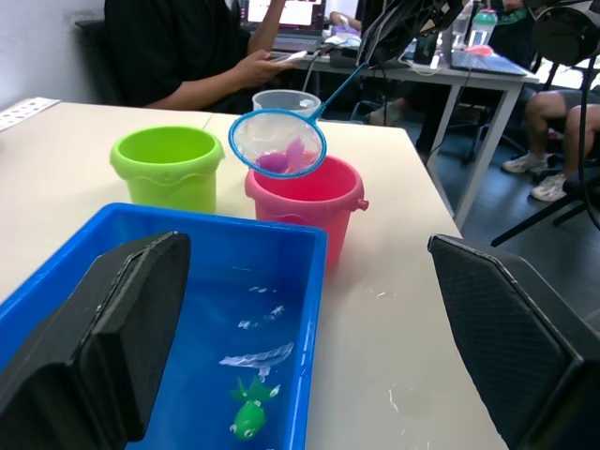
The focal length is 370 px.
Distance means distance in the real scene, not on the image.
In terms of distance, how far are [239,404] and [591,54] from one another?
0.44 metres

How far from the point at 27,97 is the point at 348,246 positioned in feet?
2.70

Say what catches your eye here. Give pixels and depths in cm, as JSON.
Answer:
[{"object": "seated person", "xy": [188, 47], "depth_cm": 93.9}]

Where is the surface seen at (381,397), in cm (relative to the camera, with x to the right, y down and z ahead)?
(6.5, 13.2, 27.5)

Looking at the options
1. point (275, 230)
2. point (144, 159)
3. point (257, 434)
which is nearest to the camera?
point (257, 434)

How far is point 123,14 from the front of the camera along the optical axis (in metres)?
0.84

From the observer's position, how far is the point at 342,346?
31.1cm

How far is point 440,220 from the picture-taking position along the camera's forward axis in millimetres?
488

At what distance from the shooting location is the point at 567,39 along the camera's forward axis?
1.147ft

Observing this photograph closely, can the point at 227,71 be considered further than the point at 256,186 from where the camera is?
Yes

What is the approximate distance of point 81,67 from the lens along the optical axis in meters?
0.99

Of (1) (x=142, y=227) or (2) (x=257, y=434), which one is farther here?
(1) (x=142, y=227)

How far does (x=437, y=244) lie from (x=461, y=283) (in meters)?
0.02

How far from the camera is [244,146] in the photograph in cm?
30.5

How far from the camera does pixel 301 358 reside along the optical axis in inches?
8.41

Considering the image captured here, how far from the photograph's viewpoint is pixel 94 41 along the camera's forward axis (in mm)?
958

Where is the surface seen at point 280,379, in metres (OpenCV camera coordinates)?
(-0.011, 0.116, 0.271)

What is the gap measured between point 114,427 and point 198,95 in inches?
39.74
